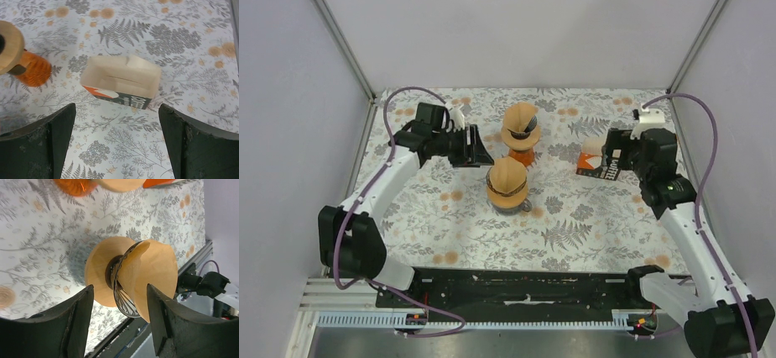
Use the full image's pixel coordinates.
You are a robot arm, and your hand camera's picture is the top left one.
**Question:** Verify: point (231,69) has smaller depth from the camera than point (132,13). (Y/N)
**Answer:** Y

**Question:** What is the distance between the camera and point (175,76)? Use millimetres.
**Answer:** about 385 mm

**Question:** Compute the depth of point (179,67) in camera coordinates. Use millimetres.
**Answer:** about 390 mm

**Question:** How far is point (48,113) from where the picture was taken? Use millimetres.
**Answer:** about 384 mm

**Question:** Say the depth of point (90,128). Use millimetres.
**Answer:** about 367 mm

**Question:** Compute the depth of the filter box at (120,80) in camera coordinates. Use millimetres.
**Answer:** about 372 mm

